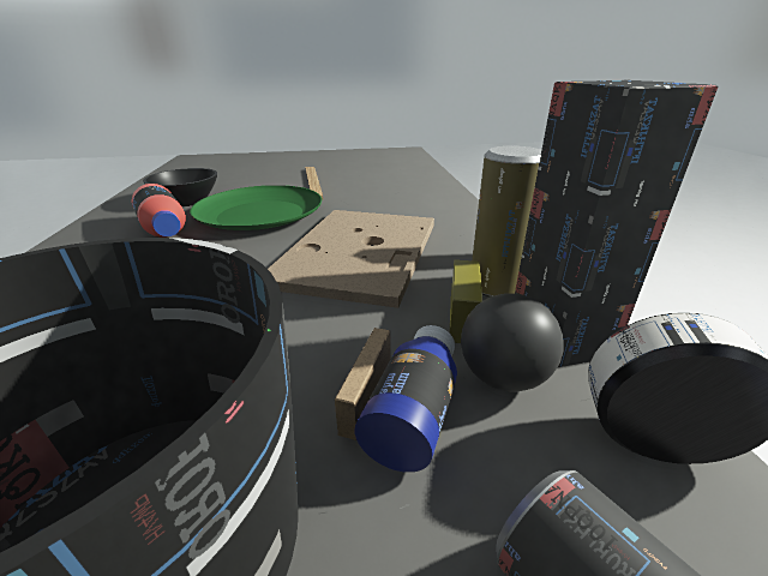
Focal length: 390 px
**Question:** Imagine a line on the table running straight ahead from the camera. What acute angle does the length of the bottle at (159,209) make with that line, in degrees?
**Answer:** roughly 35 deg

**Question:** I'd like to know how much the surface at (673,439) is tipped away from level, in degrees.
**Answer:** roughly 90 deg

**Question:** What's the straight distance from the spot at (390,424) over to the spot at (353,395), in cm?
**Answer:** roughly 3.3cm

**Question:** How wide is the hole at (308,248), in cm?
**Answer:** roughly 2.8cm

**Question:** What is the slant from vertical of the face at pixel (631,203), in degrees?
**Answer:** roughly 0 deg

